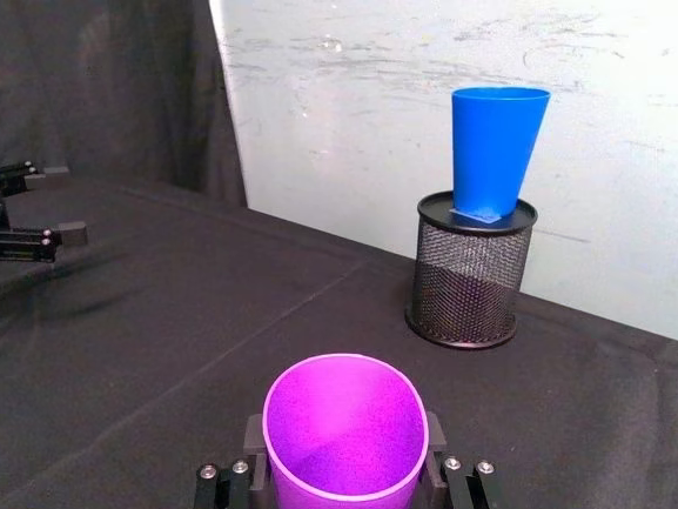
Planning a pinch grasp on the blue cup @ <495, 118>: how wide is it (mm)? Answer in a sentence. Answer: I'd say 49 millimetres.
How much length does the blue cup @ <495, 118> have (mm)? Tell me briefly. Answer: About 94 millimetres.
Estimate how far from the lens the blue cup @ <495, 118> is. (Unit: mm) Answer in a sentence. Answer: Its depth is about 292 millimetres.
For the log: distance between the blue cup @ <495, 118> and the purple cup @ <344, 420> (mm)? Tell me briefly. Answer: 224 millimetres or so.
